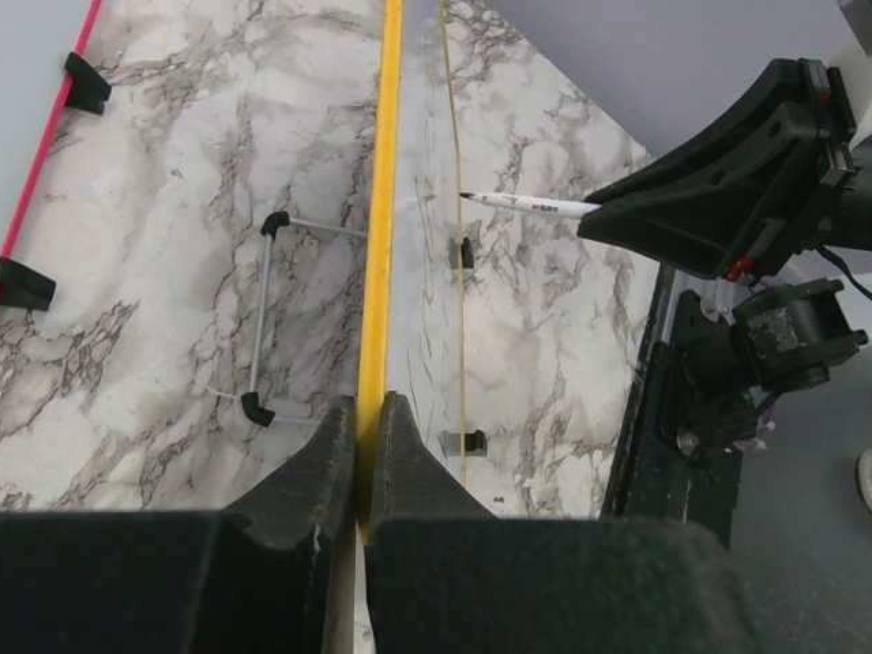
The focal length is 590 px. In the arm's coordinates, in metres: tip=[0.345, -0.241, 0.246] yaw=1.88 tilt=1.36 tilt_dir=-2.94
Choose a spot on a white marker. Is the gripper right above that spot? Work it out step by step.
White marker: pixel (562, 207)
Where the gripper would land: (204, 531)
Offset right in the image ≈ 0.155 m
Offset up in the image ≈ 0.173 m
Image right, in the arm's axes = (cos(yaw), sin(yaw)) = (cos(1.88), sin(1.88)) = (-0.304, 0.953)
Image up, in the arm's axes = (-sin(yaw), cos(yaw)) = (-0.953, -0.304)
Move = offset right · image right + offset up · image up = 0.155 · (-0.304, 0.953) + 0.173 · (-0.953, -0.304) = (-0.212, 0.095) m
New position = tip + move = (0.345, -0.241) + (-0.212, 0.095) = (0.133, -0.146) m
Length of the move = √((-0.212)² + 0.095²) = 0.232 m
Lined up (within 0.02 m)? 0.232 ≥ 0.02, so no
